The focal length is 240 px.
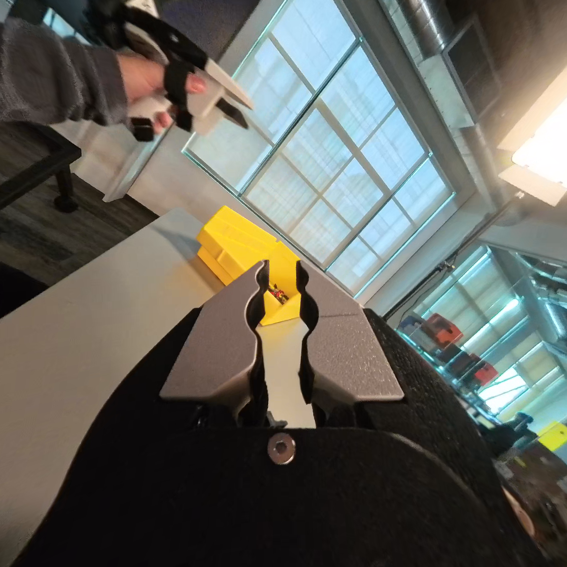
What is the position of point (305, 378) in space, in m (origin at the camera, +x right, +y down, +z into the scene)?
(0.029, 0.127, 0.319)

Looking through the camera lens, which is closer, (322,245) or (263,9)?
(263,9)

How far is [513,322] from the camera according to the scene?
491.6cm

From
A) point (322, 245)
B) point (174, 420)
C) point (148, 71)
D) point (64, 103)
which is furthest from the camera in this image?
point (322, 245)

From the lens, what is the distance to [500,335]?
196.68 inches

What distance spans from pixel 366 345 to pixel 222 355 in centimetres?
4.7

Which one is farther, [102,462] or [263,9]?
[263,9]

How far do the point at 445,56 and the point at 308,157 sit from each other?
4.494 feet

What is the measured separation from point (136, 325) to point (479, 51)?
2988 mm

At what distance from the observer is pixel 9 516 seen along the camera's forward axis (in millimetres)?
88

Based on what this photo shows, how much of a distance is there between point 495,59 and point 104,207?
351.4 cm

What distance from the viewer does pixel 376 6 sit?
226.0 cm

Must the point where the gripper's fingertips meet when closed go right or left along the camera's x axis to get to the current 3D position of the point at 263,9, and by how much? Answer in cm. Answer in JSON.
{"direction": "left", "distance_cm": 18.2}

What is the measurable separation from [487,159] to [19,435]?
3.412 meters

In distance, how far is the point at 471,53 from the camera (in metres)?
1.856

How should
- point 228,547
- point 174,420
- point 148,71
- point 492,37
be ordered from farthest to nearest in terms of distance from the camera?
point 492,37
point 148,71
point 174,420
point 228,547

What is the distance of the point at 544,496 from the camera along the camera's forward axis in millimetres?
1809

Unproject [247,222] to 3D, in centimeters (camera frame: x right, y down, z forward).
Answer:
(-7.5, -12.8, 49.5)

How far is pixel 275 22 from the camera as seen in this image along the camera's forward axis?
223.7 cm

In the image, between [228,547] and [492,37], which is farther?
[492,37]

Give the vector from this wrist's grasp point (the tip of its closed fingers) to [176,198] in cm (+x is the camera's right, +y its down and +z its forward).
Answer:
(-114.8, -90.0, 240.7)

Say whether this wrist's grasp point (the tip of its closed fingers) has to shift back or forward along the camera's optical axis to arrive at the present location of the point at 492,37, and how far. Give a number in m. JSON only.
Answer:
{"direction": "forward", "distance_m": 1.756}

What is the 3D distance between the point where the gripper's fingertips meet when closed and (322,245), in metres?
3.204

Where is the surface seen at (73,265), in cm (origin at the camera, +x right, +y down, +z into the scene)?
(-109.6, -9.5, 124.1)

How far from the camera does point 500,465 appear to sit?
276.6cm

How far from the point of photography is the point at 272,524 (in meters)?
0.041

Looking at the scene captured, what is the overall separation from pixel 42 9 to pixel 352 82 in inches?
101.98
